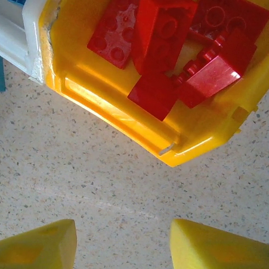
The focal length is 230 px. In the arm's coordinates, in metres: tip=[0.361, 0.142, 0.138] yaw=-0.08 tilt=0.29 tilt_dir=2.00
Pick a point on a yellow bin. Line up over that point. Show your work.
Yellow bin: at (107, 103)
Where the gripper would land: (140, 153)
Error right in the picture ≈ -0.022 m
Error up in the picture ≈ 0.047 m
Picture right, in the arm's axes = (cos(yaw), sin(yaw)) = (cos(-0.08), sin(-0.08)) = (0.997, -0.080)
Picture up, in the arm's axes = (-sin(yaw), cos(yaw)) = (0.080, 0.997)
Move = error right × picture right + error up × picture up = -0.022 × (0.997, -0.080) + 0.047 × (0.080, 0.997) = (-0.018, 0.049) m
Goal = tip + move = (0.361, 0.142) + (-0.018, 0.049) = (0.343, 0.191) m
Length of the move = √((-0.018)² + 0.049²) = 0.052 m
Lined up to begin with (within 0.02 m)? 0.052 ≥ 0.02, so no
